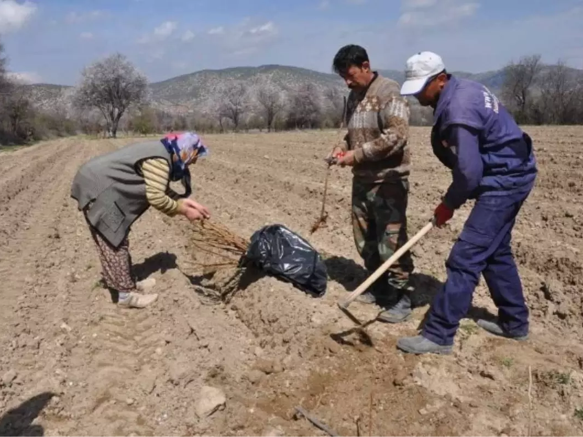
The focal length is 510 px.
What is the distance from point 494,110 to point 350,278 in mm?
2345

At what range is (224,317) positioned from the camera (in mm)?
4400

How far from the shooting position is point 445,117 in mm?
3032

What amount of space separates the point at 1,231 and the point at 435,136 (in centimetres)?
676

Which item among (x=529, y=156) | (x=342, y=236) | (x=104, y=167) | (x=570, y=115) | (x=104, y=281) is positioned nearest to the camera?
(x=529, y=156)

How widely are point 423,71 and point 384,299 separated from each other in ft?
6.61

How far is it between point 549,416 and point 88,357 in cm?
310

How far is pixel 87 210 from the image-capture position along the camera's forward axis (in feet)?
14.4

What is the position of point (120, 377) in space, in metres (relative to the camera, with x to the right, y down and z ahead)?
(-1.19, 1.10, 3.54)

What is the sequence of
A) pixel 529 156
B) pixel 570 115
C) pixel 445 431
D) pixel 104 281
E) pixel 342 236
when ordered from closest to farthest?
pixel 445 431
pixel 529 156
pixel 104 281
pixel 342 236
pixel 570 115

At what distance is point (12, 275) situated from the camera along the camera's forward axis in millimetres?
5619

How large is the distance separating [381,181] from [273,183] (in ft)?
20.9

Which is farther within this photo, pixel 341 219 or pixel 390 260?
pixel 341 219

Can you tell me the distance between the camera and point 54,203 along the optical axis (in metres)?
10.0

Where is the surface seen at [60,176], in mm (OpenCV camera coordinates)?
(-6414, -1162, 14161)

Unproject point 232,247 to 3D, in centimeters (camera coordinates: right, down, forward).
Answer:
(-58, 28, 504)

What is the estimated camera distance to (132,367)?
12.1ft

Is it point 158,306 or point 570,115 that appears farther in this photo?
point 570,115

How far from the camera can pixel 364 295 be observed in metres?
4.45

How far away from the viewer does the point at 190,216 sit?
14.0 ft

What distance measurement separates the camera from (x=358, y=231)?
13.7ft

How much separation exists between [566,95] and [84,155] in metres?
43.9

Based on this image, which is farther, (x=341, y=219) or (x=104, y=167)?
(x=341, y=219)
